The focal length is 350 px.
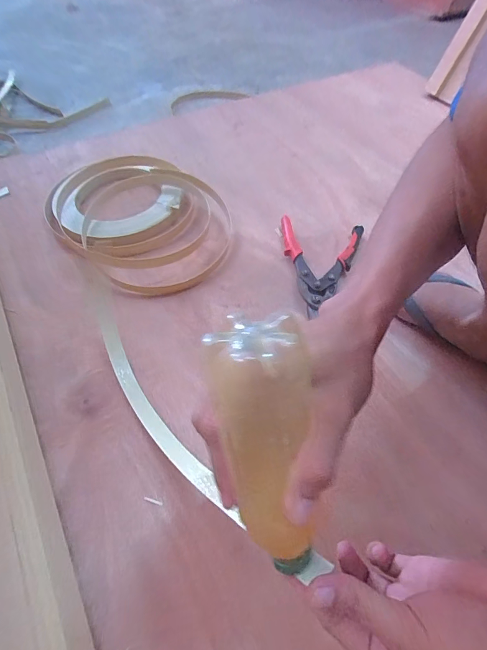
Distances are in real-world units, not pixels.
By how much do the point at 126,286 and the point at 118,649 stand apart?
42.2 centimetres

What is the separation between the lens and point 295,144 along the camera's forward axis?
0.797 metres

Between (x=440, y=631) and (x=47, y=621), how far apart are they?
0.309m

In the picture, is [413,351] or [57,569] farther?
[413,351]

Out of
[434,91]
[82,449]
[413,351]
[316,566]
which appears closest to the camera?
[316,566]

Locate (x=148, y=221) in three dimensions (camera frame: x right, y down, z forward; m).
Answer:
(-0.163, -0.177, 0.608)

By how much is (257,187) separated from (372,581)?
0.629 metres

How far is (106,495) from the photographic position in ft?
1.242

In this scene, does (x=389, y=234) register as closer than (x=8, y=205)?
Yes

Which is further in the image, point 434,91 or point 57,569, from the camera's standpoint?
point 434,91

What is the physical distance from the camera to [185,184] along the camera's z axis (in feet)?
2.039

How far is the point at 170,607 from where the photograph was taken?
326 mm

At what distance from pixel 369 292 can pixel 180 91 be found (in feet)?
3.785

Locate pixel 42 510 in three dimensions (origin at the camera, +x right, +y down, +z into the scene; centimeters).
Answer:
(-20.5, 18.9, 35.9)

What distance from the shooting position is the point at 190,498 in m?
0.383

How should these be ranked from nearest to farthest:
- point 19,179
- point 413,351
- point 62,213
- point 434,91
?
1. point 413,351
2. point 62,213
3. point 19,179
4. point 434,91

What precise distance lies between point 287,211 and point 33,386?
0.499 metres

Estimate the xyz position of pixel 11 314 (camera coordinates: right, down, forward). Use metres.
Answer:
(-0.339, -0.016, 0.519)

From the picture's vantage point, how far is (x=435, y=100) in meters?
0.897

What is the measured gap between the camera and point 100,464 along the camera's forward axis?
0.398 metres

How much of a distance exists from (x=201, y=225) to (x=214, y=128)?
343 mm

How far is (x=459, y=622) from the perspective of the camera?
0.189 metres

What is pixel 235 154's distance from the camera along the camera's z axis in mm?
751
